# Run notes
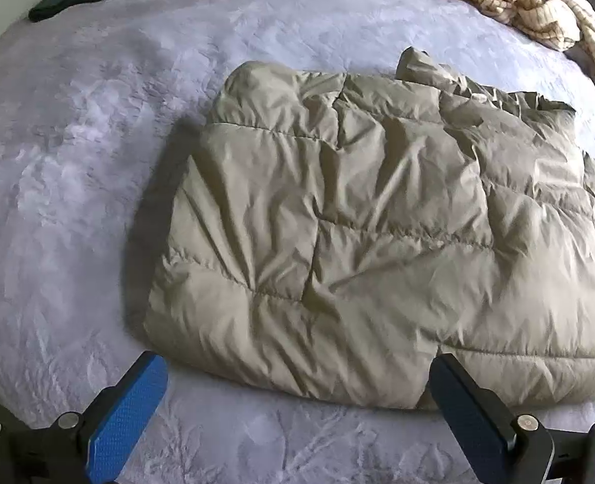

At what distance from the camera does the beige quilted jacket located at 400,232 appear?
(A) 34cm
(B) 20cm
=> B
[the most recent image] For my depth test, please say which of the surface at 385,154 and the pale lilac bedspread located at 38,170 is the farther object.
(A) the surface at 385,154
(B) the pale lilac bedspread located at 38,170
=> B
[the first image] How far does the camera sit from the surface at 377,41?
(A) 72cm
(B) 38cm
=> B
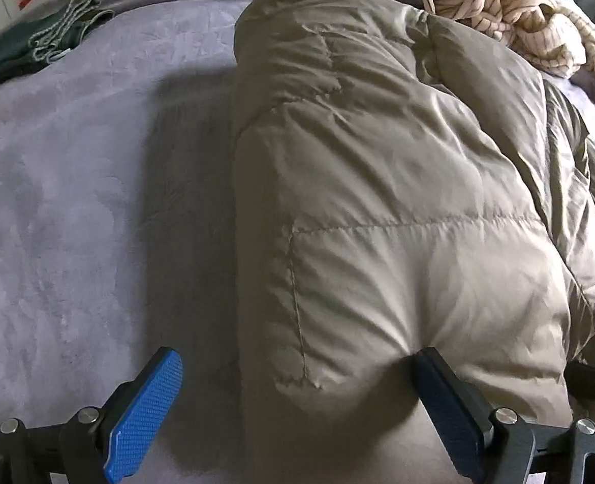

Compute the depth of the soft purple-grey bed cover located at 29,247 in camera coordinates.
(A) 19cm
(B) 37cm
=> A
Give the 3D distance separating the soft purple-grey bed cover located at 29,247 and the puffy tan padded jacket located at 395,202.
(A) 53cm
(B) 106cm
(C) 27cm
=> C
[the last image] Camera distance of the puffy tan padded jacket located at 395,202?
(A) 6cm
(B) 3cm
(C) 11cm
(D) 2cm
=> C
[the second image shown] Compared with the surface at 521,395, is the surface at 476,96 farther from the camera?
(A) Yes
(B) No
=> A
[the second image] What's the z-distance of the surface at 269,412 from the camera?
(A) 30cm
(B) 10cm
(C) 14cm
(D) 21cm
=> B
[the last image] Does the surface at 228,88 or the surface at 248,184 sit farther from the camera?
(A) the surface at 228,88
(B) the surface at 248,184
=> A
